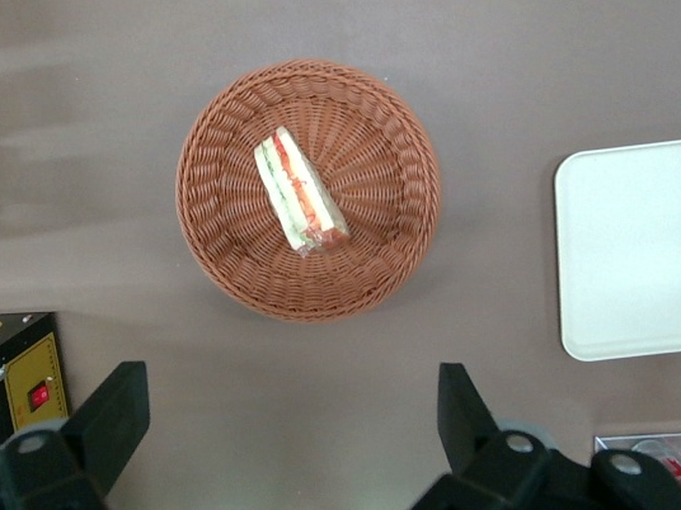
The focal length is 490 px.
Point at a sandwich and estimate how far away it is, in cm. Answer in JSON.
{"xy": [311, 221], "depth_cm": 48.5}
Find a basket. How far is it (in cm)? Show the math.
Location: (362, 138)
Endpoints: (215, 98), (401, 284)
Size in pixels = √((401 − 215)² + (284 − 98)²) = 263 px
Physical size ≈ 29.1 cm
Distance from the camera = focal length × physical size / size in pixels = 490 × 29.1 / 263 = 54.2 cm
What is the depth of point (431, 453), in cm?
65.8
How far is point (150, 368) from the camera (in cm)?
64.7
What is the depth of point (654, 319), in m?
0.61
